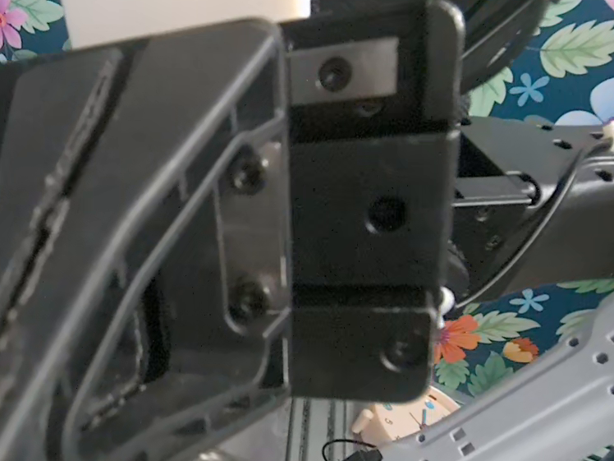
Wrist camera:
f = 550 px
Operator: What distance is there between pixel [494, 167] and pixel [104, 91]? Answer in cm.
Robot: They're about 19.0 centimetres apart.
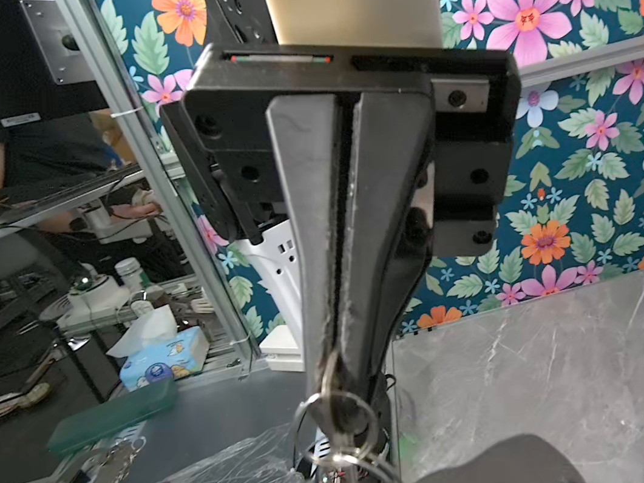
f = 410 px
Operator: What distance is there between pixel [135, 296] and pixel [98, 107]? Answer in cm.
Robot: They're about 42.4 centimetres apart.
